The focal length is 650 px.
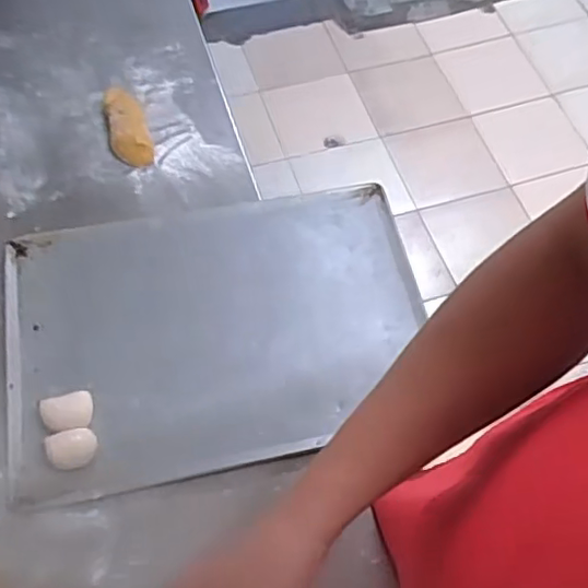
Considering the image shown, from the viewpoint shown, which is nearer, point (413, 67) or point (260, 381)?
point (260, 381)

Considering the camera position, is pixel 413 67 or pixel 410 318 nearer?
pixel 410 318

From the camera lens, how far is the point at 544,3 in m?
2.387

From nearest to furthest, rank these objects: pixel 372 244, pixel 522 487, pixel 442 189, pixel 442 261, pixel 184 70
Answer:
pixel 522 487 → pixel 372 244 → pixel 184 70 → pixel 442 261 → pixel 442 189

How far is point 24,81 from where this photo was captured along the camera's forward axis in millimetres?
976

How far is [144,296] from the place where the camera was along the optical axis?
0.768 m

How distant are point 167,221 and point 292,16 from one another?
6.227 ft

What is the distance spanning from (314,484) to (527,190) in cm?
174.4

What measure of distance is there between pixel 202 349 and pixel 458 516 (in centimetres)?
39.9

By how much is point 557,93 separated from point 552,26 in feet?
1.091

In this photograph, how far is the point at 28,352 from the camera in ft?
2.385

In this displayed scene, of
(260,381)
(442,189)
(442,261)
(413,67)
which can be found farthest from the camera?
(413,67)

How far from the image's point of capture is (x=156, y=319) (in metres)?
0.753

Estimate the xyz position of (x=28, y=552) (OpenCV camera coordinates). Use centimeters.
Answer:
(-24.8, 24.3, 61.3)

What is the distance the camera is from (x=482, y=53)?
7.442ft

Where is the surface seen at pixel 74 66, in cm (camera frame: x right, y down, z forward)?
(-30.9, -32.1, 99.1)

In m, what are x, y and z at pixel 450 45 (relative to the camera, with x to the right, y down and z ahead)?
(0.544, -0.852, 2.305)

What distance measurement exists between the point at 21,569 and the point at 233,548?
322mm

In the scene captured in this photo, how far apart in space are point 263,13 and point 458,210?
1160 millimetres

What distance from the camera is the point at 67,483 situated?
64.3cm

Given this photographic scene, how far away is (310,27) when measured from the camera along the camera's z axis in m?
2.352

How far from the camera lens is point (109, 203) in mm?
835

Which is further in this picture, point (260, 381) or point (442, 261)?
point (442, 261)
